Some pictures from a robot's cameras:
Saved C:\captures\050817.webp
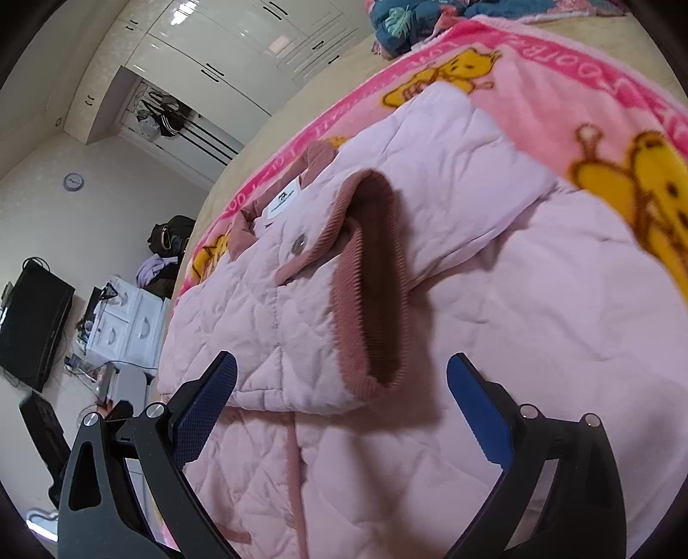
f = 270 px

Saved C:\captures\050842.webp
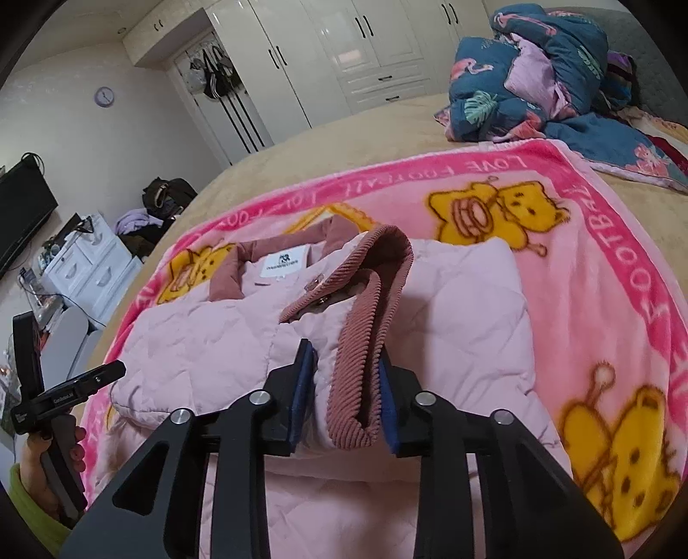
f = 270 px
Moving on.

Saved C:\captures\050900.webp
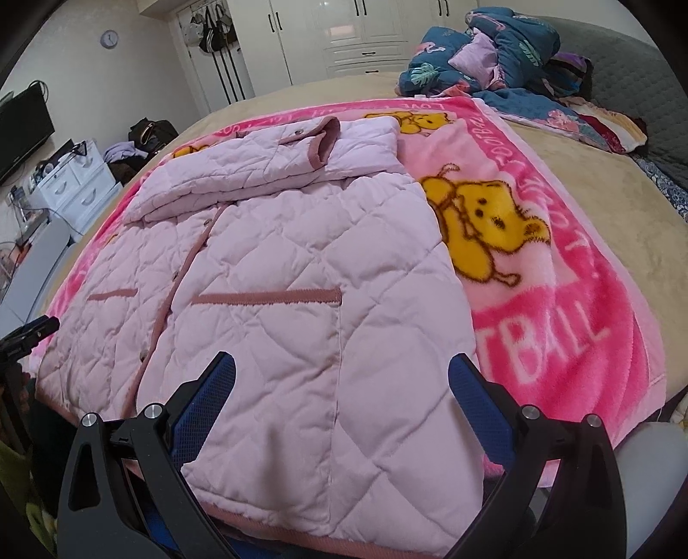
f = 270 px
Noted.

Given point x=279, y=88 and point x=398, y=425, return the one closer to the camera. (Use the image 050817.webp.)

point x=398, y=425

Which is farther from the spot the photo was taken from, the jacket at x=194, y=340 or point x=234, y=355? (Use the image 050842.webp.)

jacket at x=194, y=340

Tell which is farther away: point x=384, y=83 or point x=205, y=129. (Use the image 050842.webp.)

point x=205, y=129

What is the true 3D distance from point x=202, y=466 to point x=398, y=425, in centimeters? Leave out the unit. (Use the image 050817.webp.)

27.0

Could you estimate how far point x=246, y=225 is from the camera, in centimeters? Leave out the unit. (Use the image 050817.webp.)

41.5

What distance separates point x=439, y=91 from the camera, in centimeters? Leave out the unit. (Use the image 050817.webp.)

19.7

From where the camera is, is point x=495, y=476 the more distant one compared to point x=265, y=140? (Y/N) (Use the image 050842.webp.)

N

